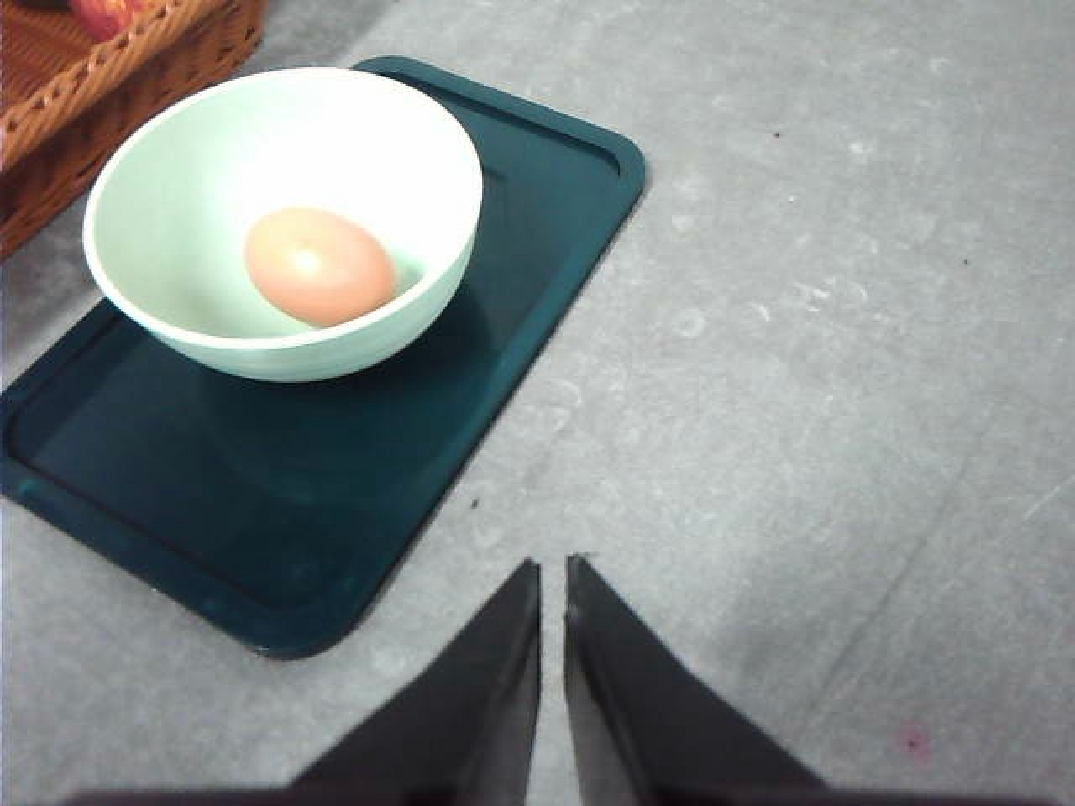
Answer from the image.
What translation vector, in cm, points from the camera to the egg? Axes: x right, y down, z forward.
[-8.3, -4.8, 26.6]
